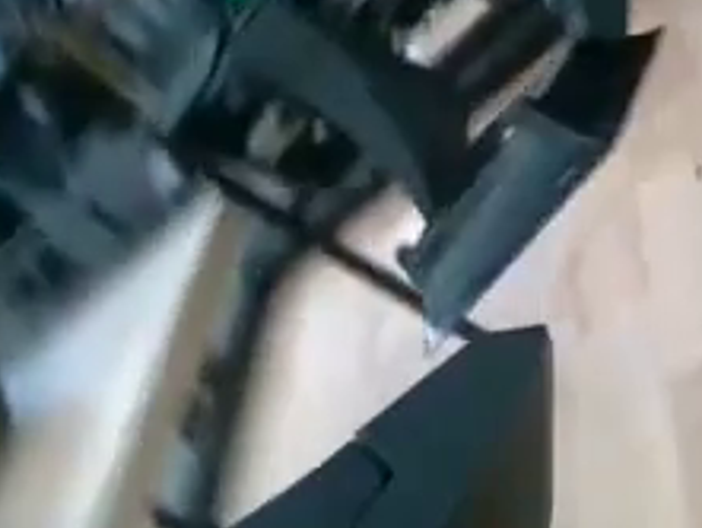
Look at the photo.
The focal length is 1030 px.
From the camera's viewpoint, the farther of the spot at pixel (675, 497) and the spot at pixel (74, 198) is the spot at pixel (74, 198).
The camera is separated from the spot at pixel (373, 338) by 57.4 cm.
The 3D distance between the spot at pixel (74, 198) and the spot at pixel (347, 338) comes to 457.7 cm.
